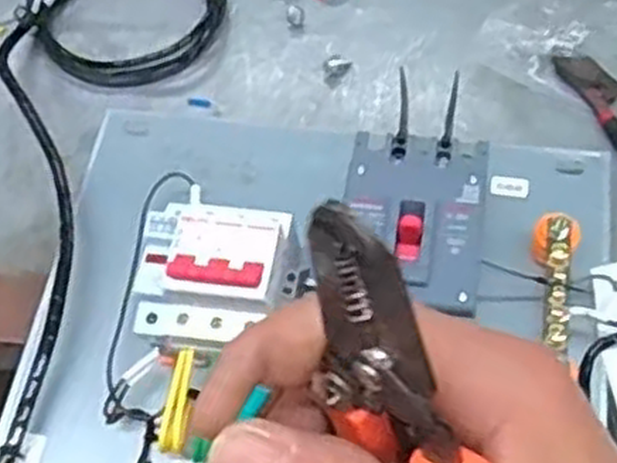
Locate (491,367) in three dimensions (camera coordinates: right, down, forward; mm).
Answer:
(44, 32, 208)

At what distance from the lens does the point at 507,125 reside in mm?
602

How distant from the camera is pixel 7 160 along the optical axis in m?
0.61

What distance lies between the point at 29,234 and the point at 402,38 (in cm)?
29.6

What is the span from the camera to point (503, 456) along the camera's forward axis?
0.654ft

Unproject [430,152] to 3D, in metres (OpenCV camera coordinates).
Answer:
(0.068, -0.044, 0.489)

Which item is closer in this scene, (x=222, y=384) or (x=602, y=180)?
(x=222, y=384)

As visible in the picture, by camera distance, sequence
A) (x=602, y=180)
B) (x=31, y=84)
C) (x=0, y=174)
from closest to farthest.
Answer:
(x=602, y=180) < (x=0, y=174) < (x=31, y=84)

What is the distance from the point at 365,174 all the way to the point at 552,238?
110mm

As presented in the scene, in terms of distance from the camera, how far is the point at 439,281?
43.7 centimetres

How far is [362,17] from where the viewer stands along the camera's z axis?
0.67 metres

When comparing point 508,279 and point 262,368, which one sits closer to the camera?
point 262,368

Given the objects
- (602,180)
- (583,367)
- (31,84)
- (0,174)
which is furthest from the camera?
(31,84)

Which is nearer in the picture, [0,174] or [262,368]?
[262,368]

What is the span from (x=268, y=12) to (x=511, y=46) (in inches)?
7.37

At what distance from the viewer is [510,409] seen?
0.20 meters

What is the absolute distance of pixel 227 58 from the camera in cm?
66.1

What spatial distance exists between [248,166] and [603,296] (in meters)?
0.23

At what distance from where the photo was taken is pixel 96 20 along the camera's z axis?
699 mm

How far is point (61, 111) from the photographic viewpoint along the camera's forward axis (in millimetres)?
661

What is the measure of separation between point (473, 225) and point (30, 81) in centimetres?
37.6

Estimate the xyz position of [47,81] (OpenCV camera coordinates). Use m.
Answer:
(-0.191, -0.110, 0.676)

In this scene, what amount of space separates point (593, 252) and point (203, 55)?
0.32 metres
